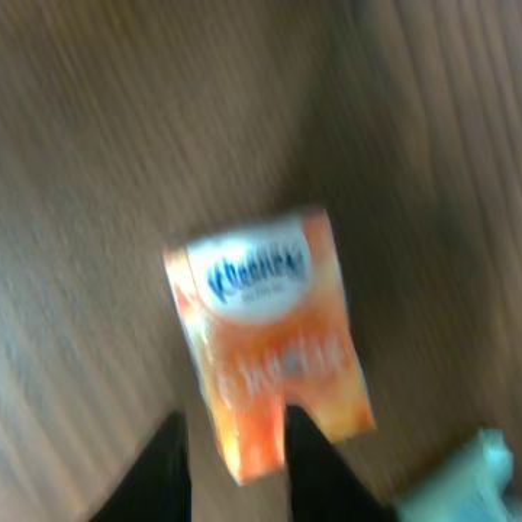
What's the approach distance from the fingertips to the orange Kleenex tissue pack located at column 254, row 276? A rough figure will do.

I'd say 0.05 meters.

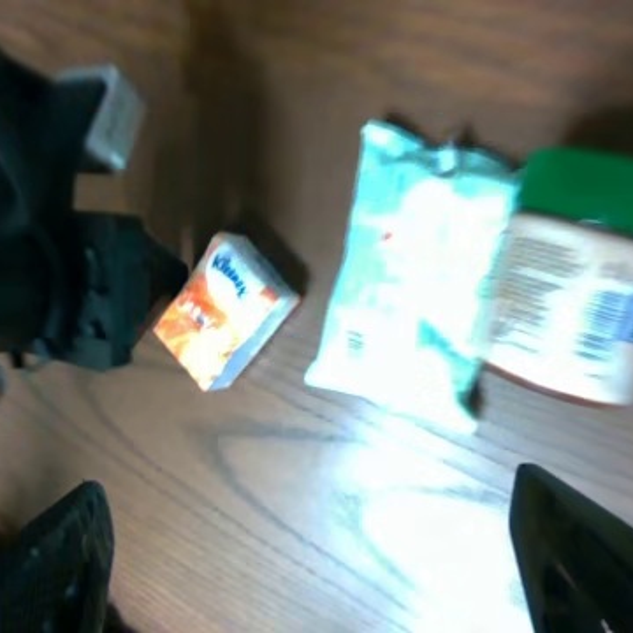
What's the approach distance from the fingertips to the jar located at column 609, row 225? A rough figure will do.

I'd say 0.11 meters.

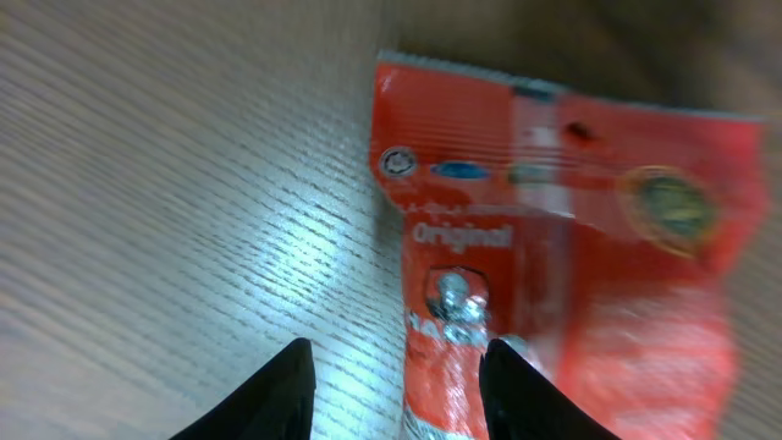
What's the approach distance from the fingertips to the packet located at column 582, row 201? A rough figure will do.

I'd say 0.02 meters.

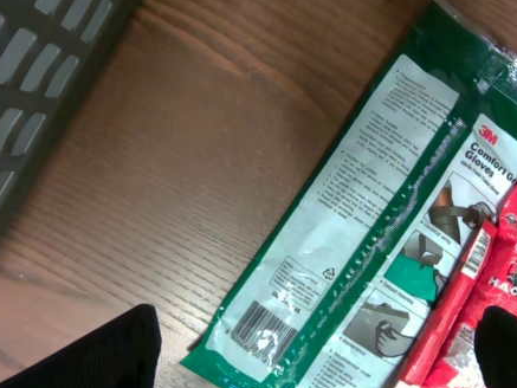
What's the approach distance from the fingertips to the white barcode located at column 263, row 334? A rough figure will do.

I'd say 0.12 meters.

